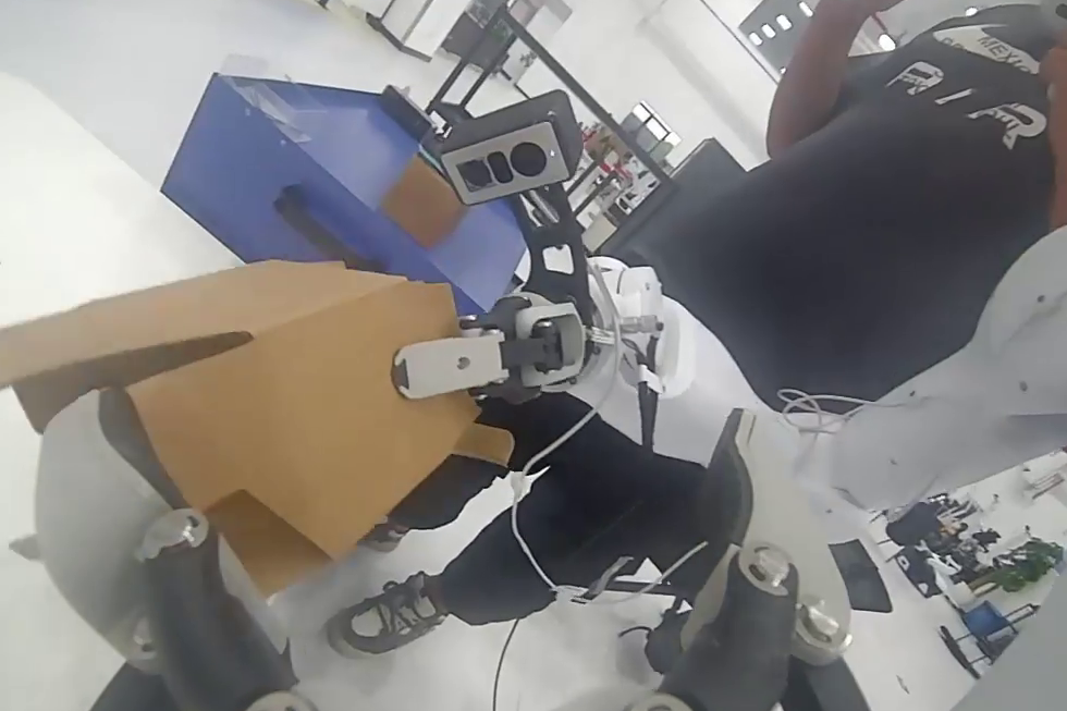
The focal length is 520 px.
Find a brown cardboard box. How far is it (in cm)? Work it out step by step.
Location: (421, 203)
Edge pixels: (398, 180), (453, 229)
Apparent size = √((453 - 398)² + (229 - 180)²) = 74 px
True size ≈ 8.9 cm
Distance from the camera = focal length · true size / apparent size = 520 · 8.9 / 74 = 62.5 cm
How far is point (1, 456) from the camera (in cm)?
32.0
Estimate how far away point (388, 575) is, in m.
1.303
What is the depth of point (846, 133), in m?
0.584
